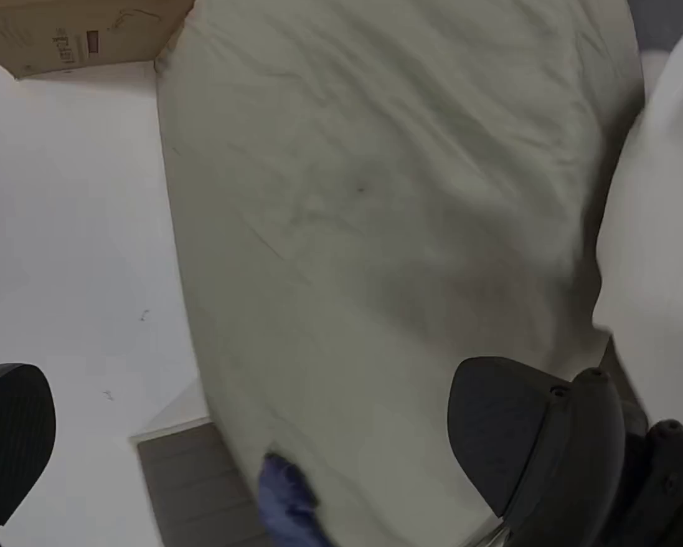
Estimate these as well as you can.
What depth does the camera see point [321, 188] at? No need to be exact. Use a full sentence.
Point [321, 188] sits 35 cm from the camera.
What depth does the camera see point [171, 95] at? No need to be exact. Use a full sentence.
Point [171, 95] sits 77 cm from the camera.
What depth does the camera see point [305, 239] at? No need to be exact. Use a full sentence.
Point [305, 239] sits 40 cm from the camera.
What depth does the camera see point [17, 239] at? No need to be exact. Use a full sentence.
Point [17, 239] sits 83 cm from the camera.
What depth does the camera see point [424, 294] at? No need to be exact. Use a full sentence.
Point [424, 294] sits 28 cm from the camera.
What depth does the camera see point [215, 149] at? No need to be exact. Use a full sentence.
Point [215, 149] sits 57 cm from the camera.
